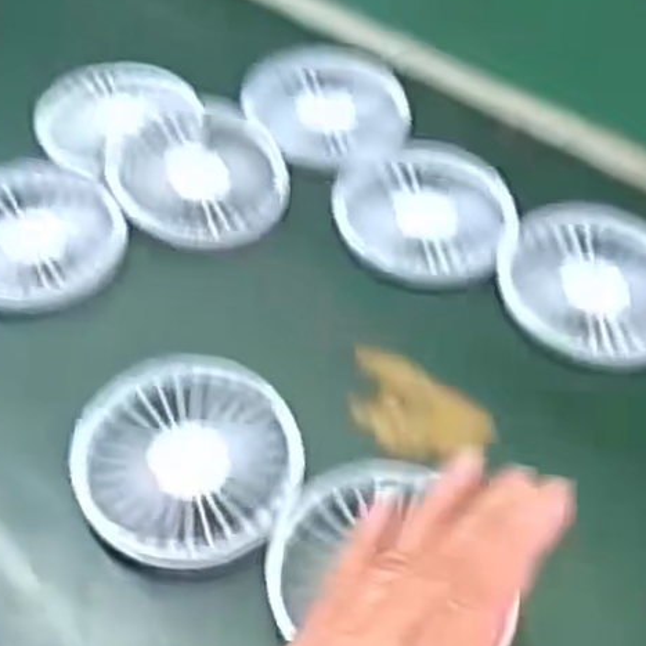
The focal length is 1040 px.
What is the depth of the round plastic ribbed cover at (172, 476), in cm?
41.8
